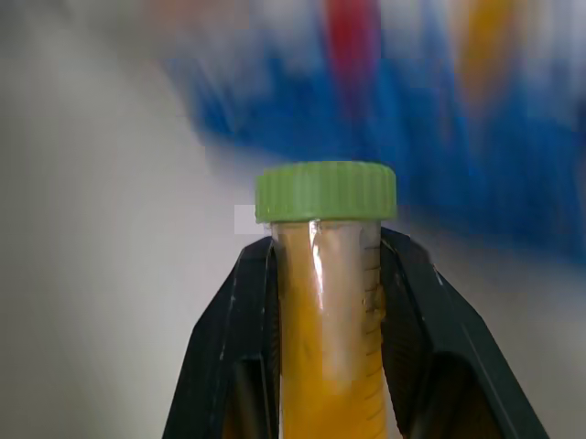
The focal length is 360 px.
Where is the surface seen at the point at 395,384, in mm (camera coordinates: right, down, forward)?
(22, 35, 75)

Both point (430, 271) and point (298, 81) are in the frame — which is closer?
point (430, 271)

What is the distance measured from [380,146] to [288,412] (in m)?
0.134

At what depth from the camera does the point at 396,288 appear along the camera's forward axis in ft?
0.245

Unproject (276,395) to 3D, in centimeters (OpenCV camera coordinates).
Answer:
(-0.2, 3.3, 6.7)

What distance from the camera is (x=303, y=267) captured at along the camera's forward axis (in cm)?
7.9

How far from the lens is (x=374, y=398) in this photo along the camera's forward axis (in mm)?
81

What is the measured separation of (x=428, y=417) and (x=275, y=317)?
0.033 m

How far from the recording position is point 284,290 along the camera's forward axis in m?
0.083

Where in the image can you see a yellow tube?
(329, 303)

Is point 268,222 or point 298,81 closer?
point 268,222

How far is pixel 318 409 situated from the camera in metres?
0.079

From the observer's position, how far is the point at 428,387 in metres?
0.062

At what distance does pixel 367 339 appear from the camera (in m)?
0.079

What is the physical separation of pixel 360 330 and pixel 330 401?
17mm

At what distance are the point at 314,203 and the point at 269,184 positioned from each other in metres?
0.012

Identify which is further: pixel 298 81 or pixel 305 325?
pixel 298 81

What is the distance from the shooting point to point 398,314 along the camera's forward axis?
7.2 centimetres
